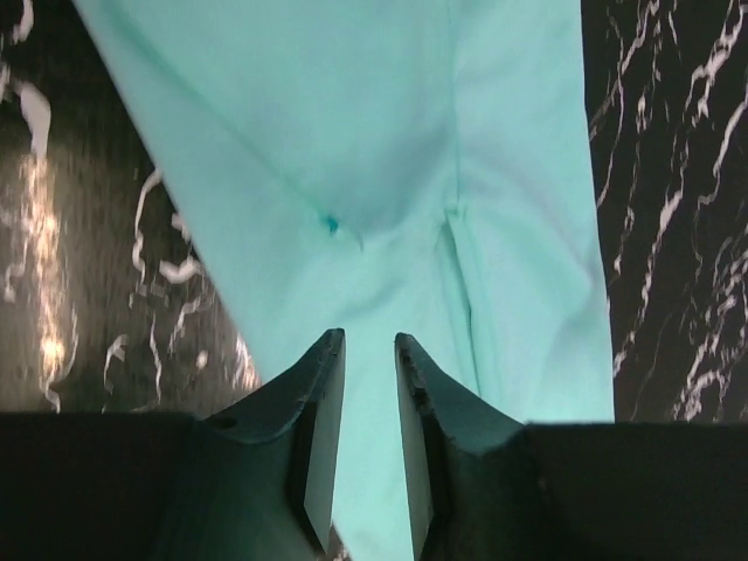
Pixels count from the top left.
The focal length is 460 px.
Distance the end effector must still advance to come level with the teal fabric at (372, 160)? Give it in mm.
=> 104 mm
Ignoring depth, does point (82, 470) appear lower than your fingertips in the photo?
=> yes
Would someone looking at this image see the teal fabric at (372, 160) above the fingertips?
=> yes
